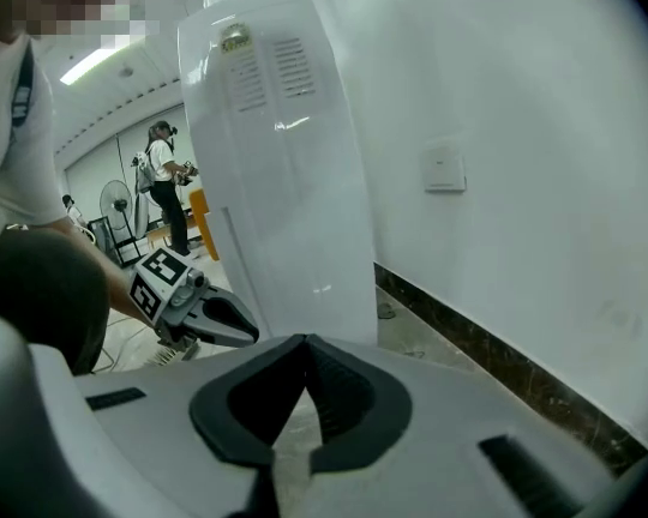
the camera and point column 375, row 236 less than 1 metre apart? Yes.
does point column 377, row 246 sit further than 0.31 metres away from the lens Yes.
depth of the bristles located at column 163, row 355
In m, please. 0.44 metres.
What distance separates point column 441, row 347 from the camera? In m, please. 0.38 metres.
I'd like to know which is nearer the camera: point column 384, row 173 or point column 280, row 112. Point column 280, row 112.
What's the distance from my viewpoint to point column 269, row 138? In m, please. 0.24 metres.
